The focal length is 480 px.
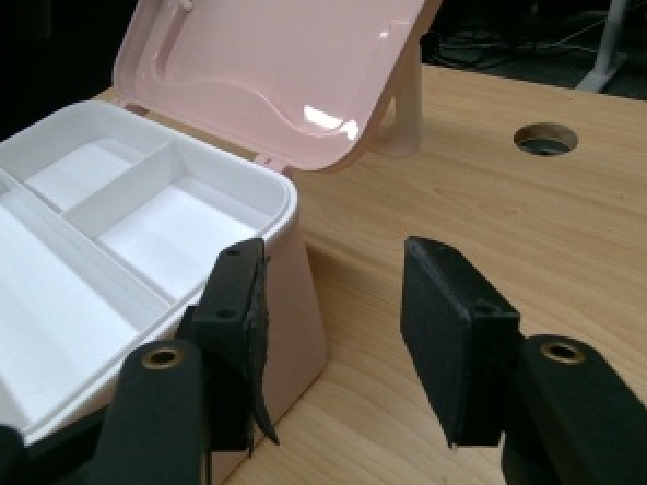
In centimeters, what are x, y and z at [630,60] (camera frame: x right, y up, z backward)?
(104.0, 62.1, -166.5)

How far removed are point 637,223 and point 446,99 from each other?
0.717 ft

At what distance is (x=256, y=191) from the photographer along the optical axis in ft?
0.76

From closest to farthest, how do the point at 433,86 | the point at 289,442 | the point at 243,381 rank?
the point at 243,381
the point at 289,442
the point at 433,86

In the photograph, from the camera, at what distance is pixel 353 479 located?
24.6 centimetres

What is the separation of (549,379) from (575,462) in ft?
0.04

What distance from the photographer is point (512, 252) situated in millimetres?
335

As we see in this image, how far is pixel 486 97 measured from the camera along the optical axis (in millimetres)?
476

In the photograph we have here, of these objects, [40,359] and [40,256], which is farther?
[40,256]

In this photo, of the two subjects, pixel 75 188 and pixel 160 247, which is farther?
pixel 75 188

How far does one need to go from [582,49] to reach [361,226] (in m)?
1.78

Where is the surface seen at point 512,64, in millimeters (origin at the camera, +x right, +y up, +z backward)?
(686, 651, -1768)

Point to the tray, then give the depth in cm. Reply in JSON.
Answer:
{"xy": [53, 254], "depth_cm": 24.6}

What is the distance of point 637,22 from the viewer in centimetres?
180.6

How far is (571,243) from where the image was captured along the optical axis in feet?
1.09

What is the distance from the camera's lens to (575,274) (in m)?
0.32

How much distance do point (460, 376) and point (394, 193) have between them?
1.082 ft

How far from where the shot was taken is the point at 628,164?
0.38 meters
